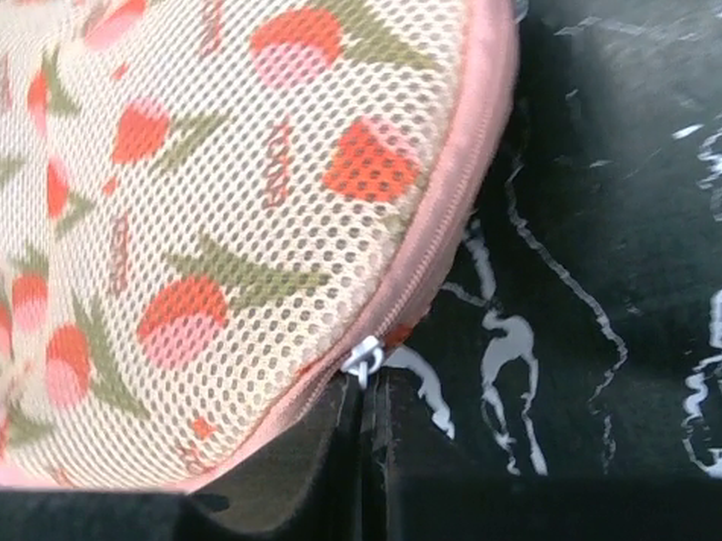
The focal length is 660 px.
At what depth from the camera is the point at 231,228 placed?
0.151 metres

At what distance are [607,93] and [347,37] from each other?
84 millimetres

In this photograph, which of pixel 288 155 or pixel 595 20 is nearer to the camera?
pixel 288 155

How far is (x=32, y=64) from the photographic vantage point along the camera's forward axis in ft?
0.776

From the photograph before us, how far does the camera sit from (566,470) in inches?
8.49

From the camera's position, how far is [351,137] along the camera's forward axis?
0.141 m

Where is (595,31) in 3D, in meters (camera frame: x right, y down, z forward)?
(0.067, -0.068, 0.188)

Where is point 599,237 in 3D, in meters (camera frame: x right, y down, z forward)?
(0.073, -0.010, 0.197)

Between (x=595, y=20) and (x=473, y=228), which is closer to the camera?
(x=595, y=20)

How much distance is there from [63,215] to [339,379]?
10.9cm

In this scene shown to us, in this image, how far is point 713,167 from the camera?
0.584ft

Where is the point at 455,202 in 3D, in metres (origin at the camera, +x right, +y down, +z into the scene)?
(0.019, -0.013, 0.132)

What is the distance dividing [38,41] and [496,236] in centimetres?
17.2

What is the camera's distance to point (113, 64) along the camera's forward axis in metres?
0.196

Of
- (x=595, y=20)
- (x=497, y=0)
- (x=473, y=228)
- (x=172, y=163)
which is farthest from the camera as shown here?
(x=473, y=228)

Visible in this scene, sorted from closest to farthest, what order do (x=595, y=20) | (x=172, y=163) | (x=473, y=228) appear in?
(x=172, y=163), (x=595, y=20), (x=473, y=228)

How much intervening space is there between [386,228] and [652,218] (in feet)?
0.321

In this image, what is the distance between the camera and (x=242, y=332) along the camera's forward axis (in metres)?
0.142

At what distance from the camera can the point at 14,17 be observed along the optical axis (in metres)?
0.260

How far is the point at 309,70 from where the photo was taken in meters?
0.152

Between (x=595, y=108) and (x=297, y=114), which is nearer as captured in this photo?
(x=297, y=114)

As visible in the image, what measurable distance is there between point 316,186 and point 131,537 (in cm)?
11.5

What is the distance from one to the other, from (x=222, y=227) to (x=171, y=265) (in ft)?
0.055
